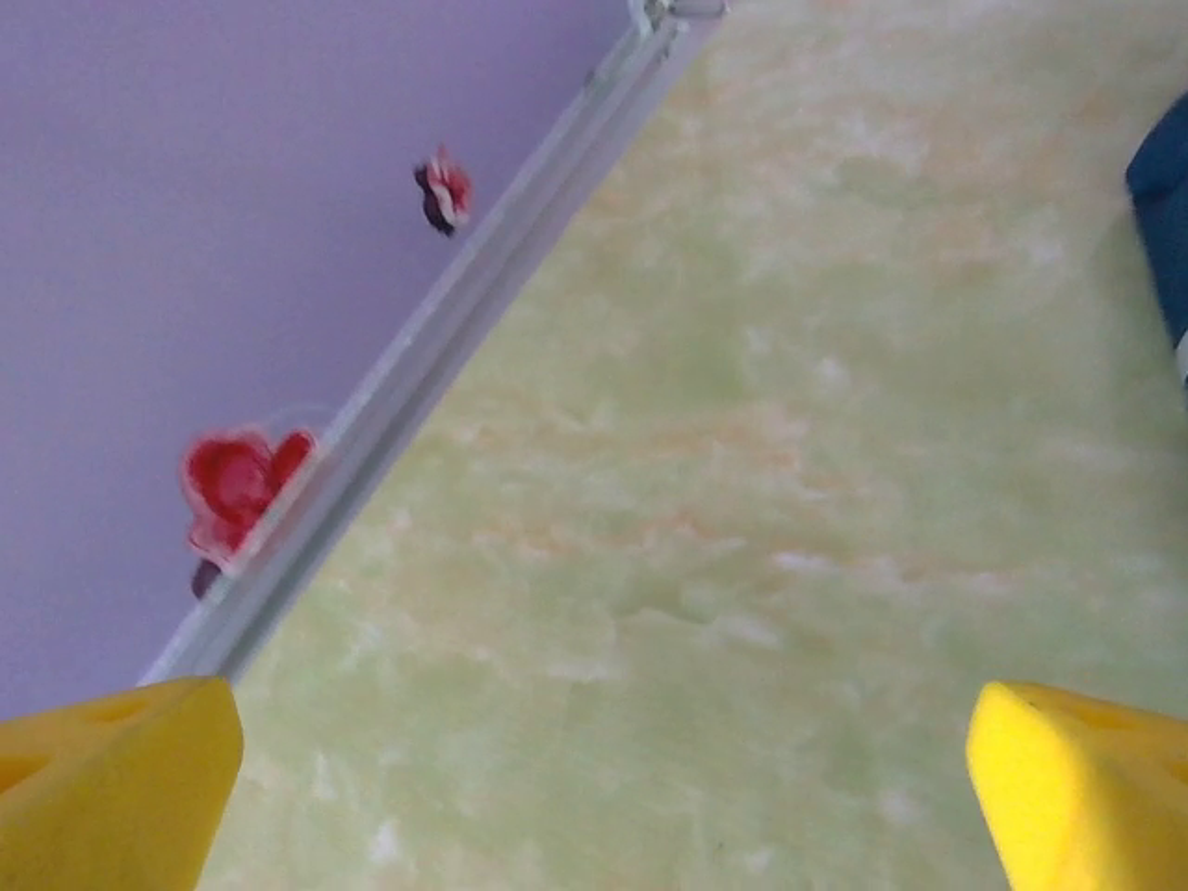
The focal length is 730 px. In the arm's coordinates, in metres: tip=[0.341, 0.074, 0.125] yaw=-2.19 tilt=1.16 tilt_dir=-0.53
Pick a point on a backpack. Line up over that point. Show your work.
Backpack: pixel (1166, 223)
Spot straight below the gripper: (693, 820)
Offset right in the picture ≈ 0.165 m
Offset up in the picture ≈ 0.164 m
Picture right, in the arm's axes = (cos(yaw), sin(yaw)) = (cos(-2.19), sin(-2.19)) = (-0.580, -0.814)
Picture up, in the arm's axes = (-sin(yaw), cos(yaw)) = (0.814, -0.580)
Move = offset right × picture right + offset up × picture up = 0.165 × (-0.580, -0.814) + 0.164 × (0.814, -0.580) = (0.038, -0.229) m
Goal = tip + move = (0.341, 0.074) + (0.038, -0.229) = (0.379, -0.155) m
Length of the move = √(0.038² + (-0.229)²) = 0.232 m
Lined up to begin with (within 0.02 m)? 0.232 ≥ 0.02, so no
